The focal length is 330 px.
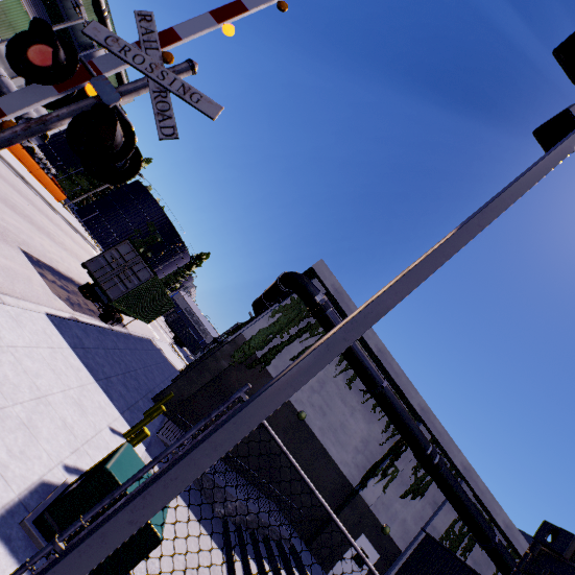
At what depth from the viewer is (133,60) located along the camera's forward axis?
182 inches

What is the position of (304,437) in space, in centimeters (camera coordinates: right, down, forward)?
(92, 771, 1703)

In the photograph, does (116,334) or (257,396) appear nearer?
(257,396)

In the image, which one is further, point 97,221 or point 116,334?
point 97,221

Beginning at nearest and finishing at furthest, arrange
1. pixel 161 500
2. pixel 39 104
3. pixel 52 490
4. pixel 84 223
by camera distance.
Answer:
pixel 161 500 → pixel 39 104 → pixel 52 490 → pixel 84 223

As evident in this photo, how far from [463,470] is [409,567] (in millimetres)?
5486

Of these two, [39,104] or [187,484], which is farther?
[39,104]

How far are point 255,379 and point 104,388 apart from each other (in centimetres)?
770

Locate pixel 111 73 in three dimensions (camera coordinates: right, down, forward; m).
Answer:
(-2.39, -2.92, 4.70)

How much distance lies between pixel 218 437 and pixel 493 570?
2421 cm

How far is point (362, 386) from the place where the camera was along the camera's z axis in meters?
18.3

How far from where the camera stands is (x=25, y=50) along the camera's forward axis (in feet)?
13.9

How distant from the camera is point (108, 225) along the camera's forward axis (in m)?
59.5

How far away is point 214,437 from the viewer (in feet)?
8.20

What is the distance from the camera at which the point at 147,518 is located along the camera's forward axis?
2.31 m

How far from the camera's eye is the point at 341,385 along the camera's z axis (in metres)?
18.0

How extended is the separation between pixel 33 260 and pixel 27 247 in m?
0.95

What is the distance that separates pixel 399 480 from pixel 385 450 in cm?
160

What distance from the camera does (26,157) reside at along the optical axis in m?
31.7

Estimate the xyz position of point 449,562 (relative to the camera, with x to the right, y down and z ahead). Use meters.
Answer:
(7.52, 12.74, 15.01)

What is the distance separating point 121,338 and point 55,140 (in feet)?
197

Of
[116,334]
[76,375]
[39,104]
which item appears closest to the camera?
[39,104]

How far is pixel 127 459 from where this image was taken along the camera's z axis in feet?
17.7
